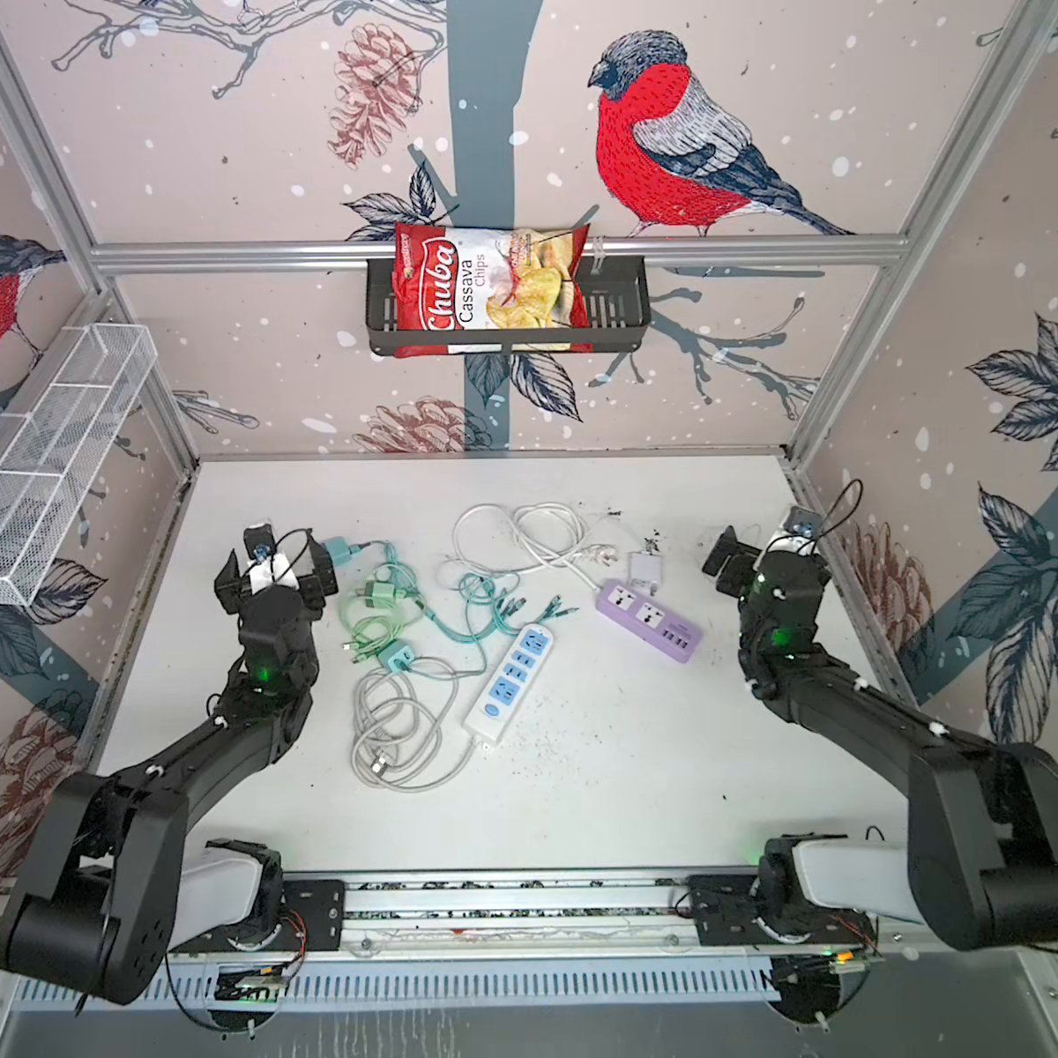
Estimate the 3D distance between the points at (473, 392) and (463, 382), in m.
0.036
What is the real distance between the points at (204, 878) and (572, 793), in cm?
47.4
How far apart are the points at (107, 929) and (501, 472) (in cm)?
102.8
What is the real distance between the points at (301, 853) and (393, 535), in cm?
50.2
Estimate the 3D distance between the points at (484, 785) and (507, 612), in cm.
26.5
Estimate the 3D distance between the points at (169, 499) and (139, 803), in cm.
88.1
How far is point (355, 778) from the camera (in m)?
0.849
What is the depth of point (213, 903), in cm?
57.0
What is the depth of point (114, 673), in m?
1.011
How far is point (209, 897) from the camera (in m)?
0.558
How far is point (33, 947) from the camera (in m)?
0.412
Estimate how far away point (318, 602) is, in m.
0.803
